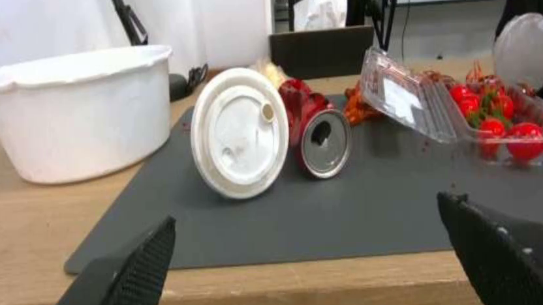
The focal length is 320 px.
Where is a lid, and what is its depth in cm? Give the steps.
Pixel: (239, 126)
Opposite edges: (190, 133), (288, 133)
Span in pixels = 288 - 190 = 98 px
Physical span ≈ 8.7 cm
Distance = focal length × physical span / span in pixels = 320 × 8.7 / 98 = 28.4 cm
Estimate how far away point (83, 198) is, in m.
0.336
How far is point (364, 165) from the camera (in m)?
0.341
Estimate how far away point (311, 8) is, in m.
0.719
